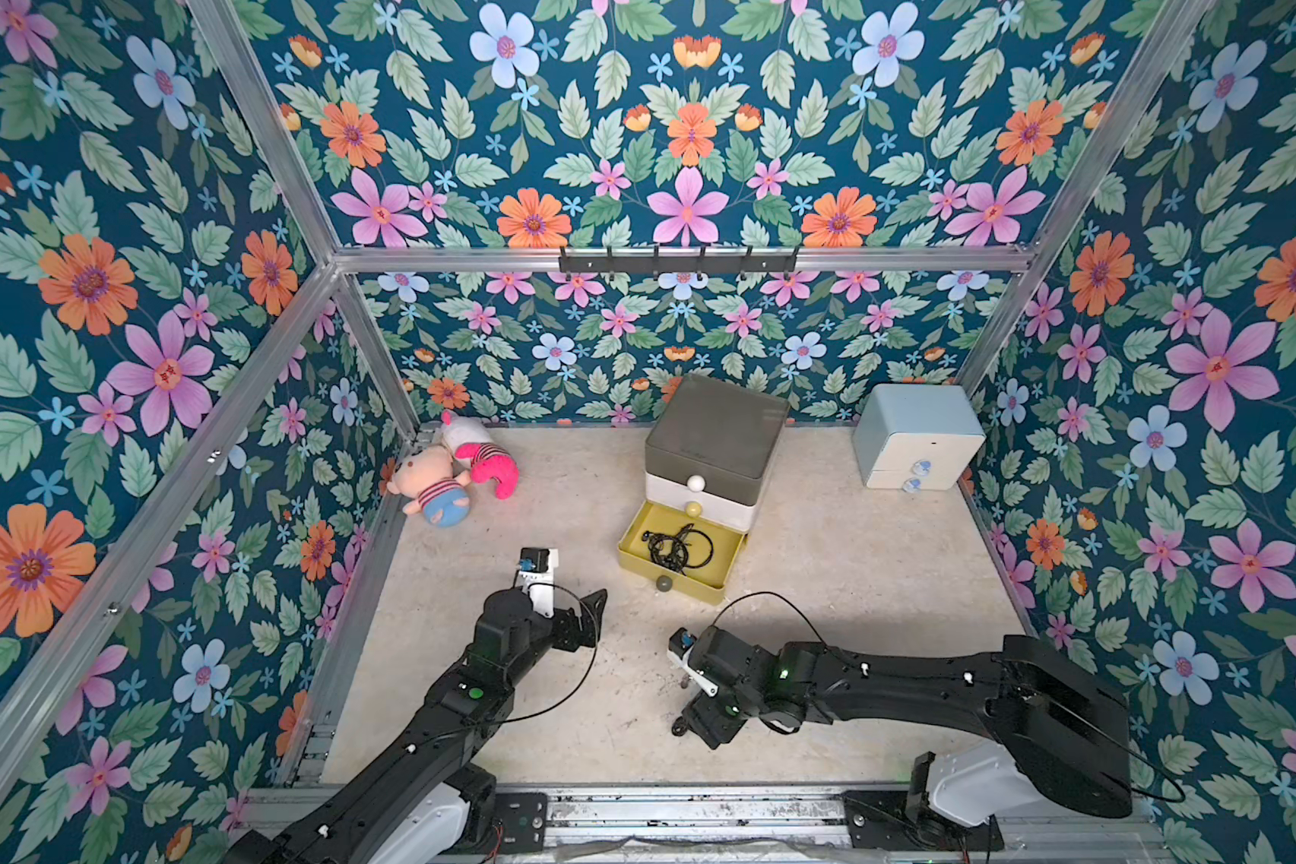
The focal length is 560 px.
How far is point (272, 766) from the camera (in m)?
0.835
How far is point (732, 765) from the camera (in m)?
0.800
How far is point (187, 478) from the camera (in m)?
0.637
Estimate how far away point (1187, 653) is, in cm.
71.4
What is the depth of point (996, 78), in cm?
76.2
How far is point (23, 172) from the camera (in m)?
0.508
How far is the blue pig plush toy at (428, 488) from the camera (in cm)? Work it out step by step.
Opposite edges: (402, 511), (455, 466)
Real span ~ 12.5 cm
Apparent span = sqrt((455 - 402)**2 + (511 - 466)**2) = 70 px
Depth = focal length * real span / apparent span = 560 * 12.5 / 70 = 100.0 cm
